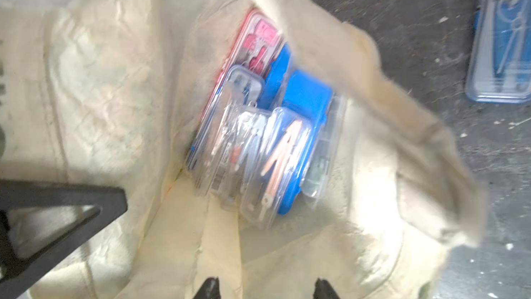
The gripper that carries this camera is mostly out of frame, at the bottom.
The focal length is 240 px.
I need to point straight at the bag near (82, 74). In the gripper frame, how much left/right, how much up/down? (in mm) Left by 100 millimeters and up by 66 millimeters.
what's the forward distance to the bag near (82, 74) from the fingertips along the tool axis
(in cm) ~6.7 centimeters.
